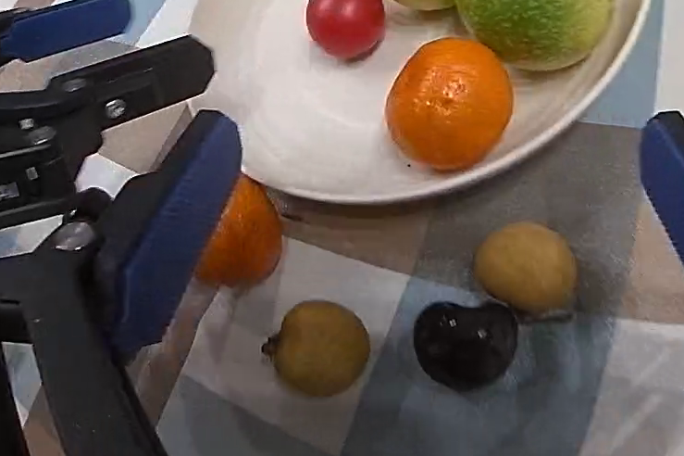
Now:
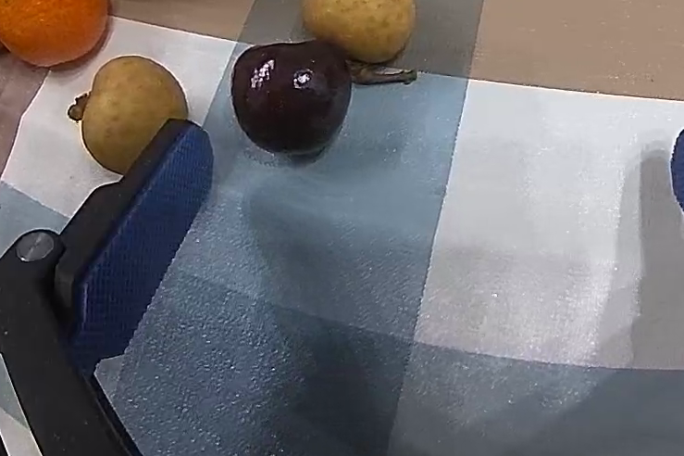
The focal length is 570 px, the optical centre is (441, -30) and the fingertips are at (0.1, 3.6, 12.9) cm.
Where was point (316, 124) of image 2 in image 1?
[489, 366]
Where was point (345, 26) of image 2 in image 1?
[516, 294]
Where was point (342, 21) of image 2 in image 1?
[513, 291]
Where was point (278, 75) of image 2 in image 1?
[456, 332]
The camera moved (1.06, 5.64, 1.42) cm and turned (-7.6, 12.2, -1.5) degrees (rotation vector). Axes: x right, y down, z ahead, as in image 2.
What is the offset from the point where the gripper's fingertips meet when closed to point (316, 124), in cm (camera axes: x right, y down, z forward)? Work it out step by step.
Same point in image 1: (489, 366)
Lens distortion: too large to triangulate
Estimated depth ~ 12.3 cm
Right of the camera ~ -2.8 cm
Down from the camera ~ 3.5 cm
Offset = (right, down, depth) - fingertips = (-2.8, 3.5, 12.3) - (0.1, 3.6, 12.9) = (-2.9, -0.1, -0.6) cm
Between the fingers? maybe
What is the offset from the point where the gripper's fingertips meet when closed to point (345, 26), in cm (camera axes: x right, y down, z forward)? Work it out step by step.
Same point in image 1: (516, 294)
Lens distortion: too large to triangulate
Estimated depth ~ 13.5 cm
Right of the camera = (x - centre x) * depth / focal length = (345 - 441) * 13.5 / 570 = -2.3 cm
Down from the camera = (y - centre y) * depth / focal length = (26 - (-30)) * 13.5 / 570 = 1.3 cm
Offset = (right, down, depth) - fingertips = (-2.3, 1.3, 13.5) - (0.1, 3.6, 12.9) = (-2.4, -2.3, 0.6) cm
Between the fingers? no
